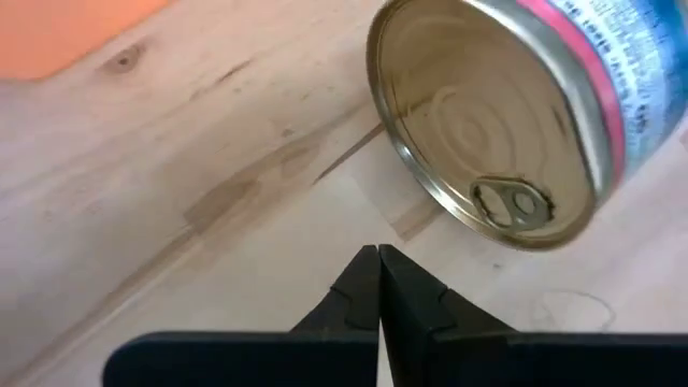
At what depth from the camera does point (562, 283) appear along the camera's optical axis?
0.157m

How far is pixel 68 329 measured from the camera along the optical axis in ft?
0.434

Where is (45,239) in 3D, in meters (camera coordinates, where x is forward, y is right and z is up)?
(0.132, -0.115, -0.016)

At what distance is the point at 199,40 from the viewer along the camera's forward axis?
0.139 meters

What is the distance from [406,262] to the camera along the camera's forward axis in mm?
91

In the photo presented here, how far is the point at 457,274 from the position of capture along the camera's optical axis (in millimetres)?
151

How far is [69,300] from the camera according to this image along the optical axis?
5.22 inches

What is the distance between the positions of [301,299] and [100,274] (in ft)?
0.258

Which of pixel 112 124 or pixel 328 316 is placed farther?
pixel 112 124

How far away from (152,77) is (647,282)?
0.236m

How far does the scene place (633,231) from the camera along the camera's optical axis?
0.528 ft

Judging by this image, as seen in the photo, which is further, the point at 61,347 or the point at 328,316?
the point at 61,347

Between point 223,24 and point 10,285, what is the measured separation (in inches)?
5.09

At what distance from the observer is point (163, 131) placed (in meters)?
0.137

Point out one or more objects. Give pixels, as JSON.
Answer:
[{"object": "flat tin can", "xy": [505, 108]}]

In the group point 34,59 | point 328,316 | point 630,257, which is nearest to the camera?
point 328,316

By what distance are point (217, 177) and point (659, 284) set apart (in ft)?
0.676

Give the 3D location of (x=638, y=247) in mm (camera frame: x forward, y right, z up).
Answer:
(161, 136, -24)
